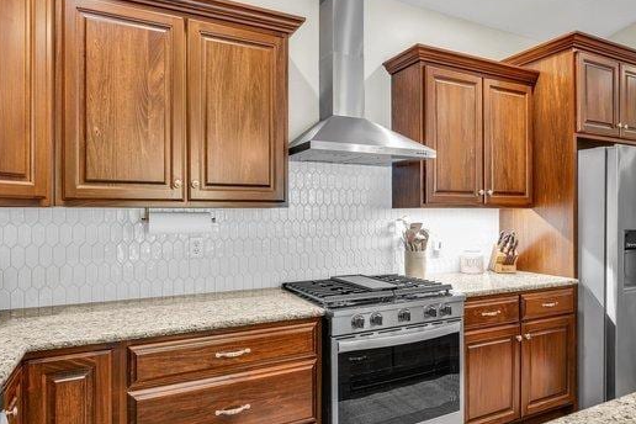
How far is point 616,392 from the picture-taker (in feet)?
8.97

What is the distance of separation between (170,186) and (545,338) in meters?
2.47

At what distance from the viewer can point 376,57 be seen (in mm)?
3107

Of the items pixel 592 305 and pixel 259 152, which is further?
pixel 592 305

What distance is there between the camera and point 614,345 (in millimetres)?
2726

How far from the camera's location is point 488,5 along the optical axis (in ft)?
11.0

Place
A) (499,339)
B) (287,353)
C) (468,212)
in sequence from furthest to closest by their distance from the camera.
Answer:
(468,212) > (499,339) > (287,353)

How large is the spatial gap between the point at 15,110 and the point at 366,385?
1.91 m

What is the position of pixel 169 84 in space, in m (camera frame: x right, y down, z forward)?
(-0.71, -0.61, 2.15)

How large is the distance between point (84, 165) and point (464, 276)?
2452mm

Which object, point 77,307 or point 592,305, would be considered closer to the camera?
point 77,307

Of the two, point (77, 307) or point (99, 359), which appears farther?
point (77, 307)

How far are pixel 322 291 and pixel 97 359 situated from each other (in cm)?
108

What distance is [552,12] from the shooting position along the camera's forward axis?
3516 mm

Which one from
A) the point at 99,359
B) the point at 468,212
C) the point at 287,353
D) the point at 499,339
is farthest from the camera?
the point at 468,212

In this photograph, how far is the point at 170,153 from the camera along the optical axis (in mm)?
2151

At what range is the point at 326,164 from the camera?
2.91 m

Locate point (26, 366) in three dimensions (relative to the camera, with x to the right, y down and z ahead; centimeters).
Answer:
(-104, 55, 162)

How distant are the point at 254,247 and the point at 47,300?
1073 mm

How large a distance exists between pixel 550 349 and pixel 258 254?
201cm

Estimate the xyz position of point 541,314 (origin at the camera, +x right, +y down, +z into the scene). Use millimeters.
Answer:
(1455, 669, 2782)

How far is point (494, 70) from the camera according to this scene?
3.05 m

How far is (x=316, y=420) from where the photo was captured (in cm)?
210
